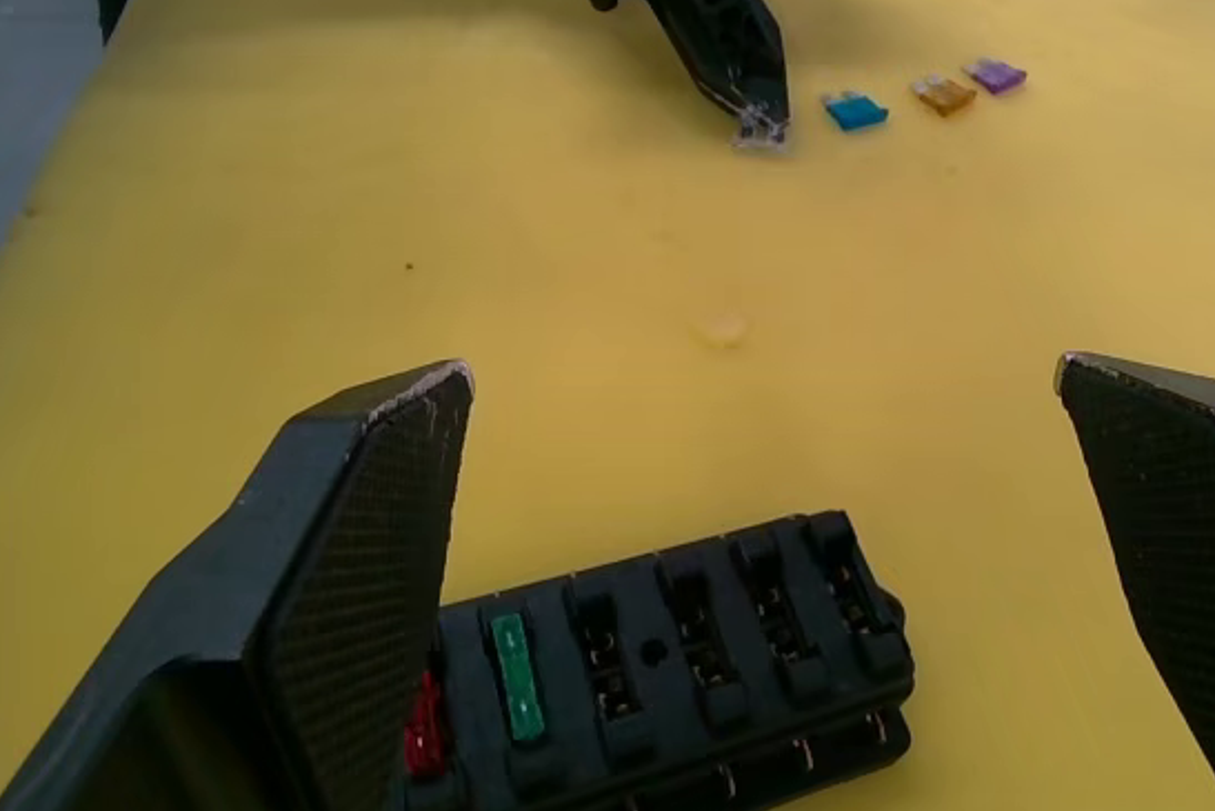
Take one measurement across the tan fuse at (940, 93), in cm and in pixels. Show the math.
Real size ≈ 1.9 cm
Edge pixels: (918, 82), (965, 106)
Size in the image = √((965 - 918)² + (106 - 82)²) = 53 px
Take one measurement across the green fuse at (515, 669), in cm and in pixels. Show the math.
Real size ≈ 2.1 cm
Edge pixels: (503, 616), (531, 740)
Size in the image = √((531 - 503)² + (740 - 616)²) = 127 px
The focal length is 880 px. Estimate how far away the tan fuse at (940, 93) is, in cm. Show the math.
Distance from the camera = focal length × real size / size in the image = 880 × 1.9 / 53 = 31.5 cm
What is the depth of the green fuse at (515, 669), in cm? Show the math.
Distance from the camera = focal length × real size / size in the image = 880 × 2.1 / 127 = 14.6 cm
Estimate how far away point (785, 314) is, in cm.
24.1
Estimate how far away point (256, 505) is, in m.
0.065
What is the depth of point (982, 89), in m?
0.323
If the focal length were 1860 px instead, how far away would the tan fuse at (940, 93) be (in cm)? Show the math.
Distance from the camera = focal length × real size / size in the image = 1860 × 1.9 / 53 = 66.7 cm
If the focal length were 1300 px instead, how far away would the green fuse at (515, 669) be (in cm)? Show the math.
Distance from the camera = focal length × real size / size in the image = 1300 × 2.1 / 127 = 21.5 cm
